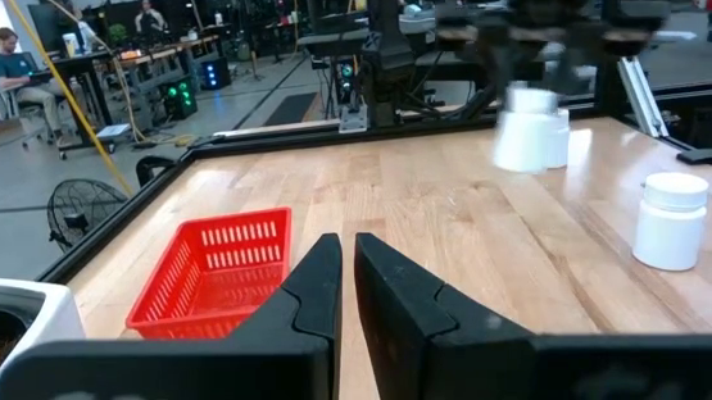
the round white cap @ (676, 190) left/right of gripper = Right.
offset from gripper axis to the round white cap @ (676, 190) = Right 0.265 meters, down 0.060 meters.
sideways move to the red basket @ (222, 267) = Left 0.093 meters.
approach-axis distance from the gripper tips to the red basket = 0.261 meters.
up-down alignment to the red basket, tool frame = Down 0.174 meters.
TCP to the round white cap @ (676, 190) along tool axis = 0.187 meters.
